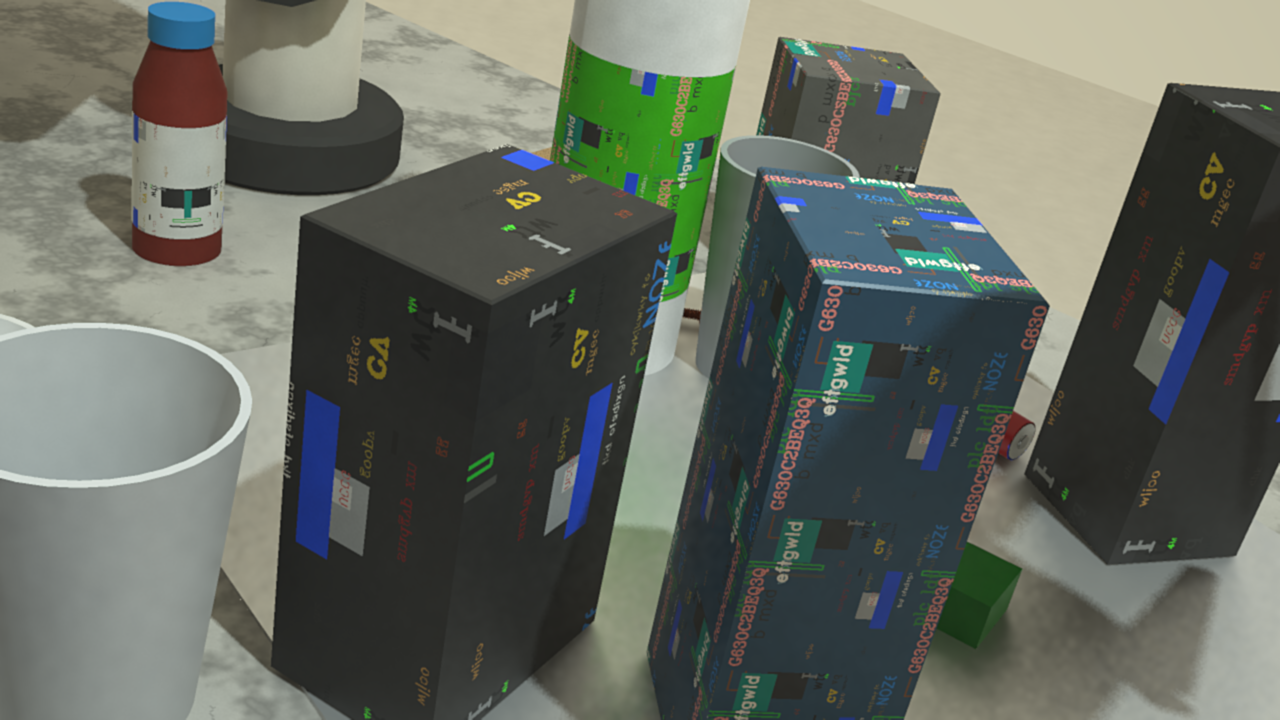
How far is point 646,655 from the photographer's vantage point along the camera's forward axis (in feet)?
1.636

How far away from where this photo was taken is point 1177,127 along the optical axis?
22.09 inches

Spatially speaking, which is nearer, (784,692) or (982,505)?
(784,692)

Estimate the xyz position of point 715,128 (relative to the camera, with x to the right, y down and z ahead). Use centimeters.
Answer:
(3.4, -10.4, 62.9)

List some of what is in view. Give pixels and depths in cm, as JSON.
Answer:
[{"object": "bottle", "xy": [178, 139], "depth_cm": 66.2}]

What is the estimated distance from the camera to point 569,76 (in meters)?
0.621

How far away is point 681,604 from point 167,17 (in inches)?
14.90

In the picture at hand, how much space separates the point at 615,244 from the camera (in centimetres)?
40.5

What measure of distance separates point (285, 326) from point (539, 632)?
10.10 inches

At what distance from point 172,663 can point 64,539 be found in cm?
6.5

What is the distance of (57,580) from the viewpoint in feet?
1.211

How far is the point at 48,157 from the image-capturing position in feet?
2.552

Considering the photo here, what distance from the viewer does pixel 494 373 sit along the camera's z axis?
37.3cm

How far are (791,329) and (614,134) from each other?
0.265 m

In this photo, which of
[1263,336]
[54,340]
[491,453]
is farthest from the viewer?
[1263,336]

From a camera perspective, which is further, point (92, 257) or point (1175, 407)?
point (92, 257)

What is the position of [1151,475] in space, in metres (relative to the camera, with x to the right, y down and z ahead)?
(0.211, 0.048, 0.581)

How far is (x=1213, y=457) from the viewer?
587 millimetres
